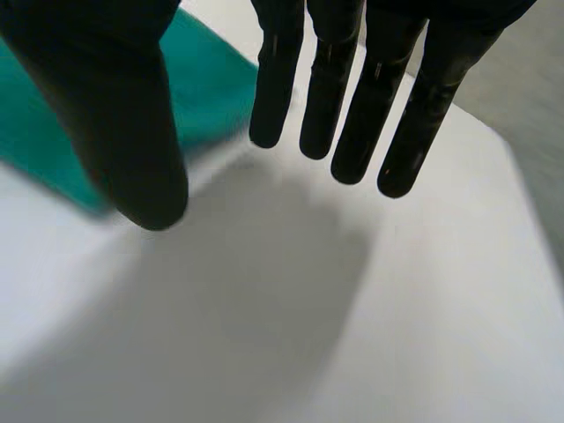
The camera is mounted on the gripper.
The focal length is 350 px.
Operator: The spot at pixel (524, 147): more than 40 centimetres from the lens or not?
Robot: Yes.
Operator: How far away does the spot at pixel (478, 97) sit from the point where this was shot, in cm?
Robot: Approximately 56.3 centimetres.
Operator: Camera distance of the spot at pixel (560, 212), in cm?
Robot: Approximately 61.3 centimetres.
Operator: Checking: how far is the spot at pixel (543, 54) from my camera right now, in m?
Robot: Approximately 0.505 metres.
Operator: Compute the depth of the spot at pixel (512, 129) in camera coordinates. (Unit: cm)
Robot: Approximately 57.0 centimetres.
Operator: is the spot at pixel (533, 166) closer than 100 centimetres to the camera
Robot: Yes.
